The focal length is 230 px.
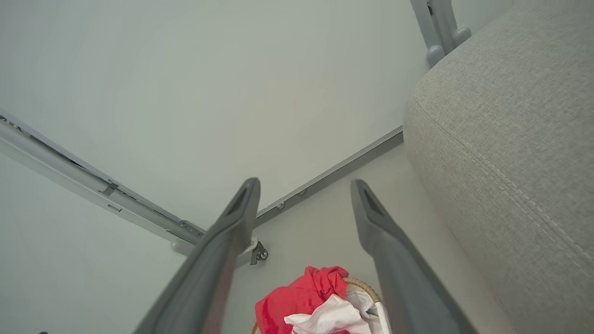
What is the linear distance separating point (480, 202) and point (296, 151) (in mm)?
528

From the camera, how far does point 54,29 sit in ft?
1.501

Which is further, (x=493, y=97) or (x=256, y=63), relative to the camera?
(x=256, y=63)

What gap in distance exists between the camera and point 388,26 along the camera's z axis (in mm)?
516

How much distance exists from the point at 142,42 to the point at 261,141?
364 mm

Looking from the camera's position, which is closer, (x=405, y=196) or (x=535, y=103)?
(x=535, y=103)

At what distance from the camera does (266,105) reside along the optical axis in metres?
0.611

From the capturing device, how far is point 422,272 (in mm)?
63

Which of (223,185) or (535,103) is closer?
(535,103)

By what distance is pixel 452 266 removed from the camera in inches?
17.51

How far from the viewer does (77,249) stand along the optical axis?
1.727ft

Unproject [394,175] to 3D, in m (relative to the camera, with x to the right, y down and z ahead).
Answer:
(0.289, 0.029, 0.669)

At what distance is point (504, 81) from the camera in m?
0.223

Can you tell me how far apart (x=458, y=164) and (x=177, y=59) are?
589mm

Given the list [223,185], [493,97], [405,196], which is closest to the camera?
[493,97]

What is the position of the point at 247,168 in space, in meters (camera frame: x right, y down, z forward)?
(-0.155, 0.009, 0.731)

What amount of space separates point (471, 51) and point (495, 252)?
0.244 m

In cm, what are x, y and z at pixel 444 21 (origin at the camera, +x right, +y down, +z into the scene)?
(34.5, -33.6, 51.3)

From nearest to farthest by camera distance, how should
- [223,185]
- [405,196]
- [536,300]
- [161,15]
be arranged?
[536,300]
[161,15]
[405,196]
[223,185]

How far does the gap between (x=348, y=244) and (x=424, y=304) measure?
1.995 feet

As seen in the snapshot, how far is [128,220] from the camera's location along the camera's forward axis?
26.09 inches

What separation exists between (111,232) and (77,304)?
183 millimetres

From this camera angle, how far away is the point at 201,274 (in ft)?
0.211
